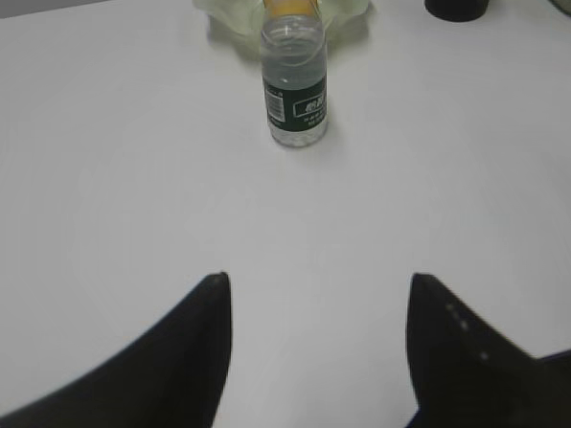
> Which side would I find the bottle seen at (292, 45) on relative to my fingers, left or right?
left
> How far ahead of the fingertips, along the gripper's axis, is the bottle seen at (292, 45) (cm)? Digits only.
29.1
> The bottle seen at (292, 45): does the gripper go up or down in its camera picture to point straight at it?
up
